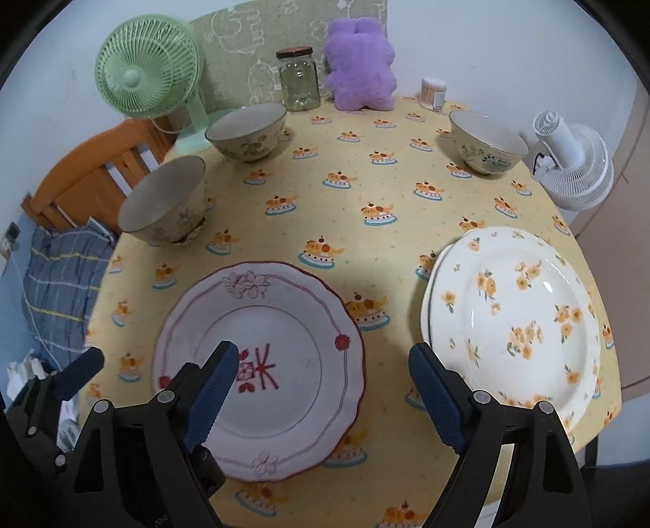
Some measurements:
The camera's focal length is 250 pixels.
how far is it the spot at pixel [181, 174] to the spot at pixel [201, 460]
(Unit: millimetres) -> 316
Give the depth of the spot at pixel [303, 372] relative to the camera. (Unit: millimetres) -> 187
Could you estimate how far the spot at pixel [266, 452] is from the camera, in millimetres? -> 144
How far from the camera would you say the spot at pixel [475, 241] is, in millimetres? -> 191
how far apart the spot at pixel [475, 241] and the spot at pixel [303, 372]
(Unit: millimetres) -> 185
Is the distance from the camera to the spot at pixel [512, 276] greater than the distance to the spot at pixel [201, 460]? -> yep
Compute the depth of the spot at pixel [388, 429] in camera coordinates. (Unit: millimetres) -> 163
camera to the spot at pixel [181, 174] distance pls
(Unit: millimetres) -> 265
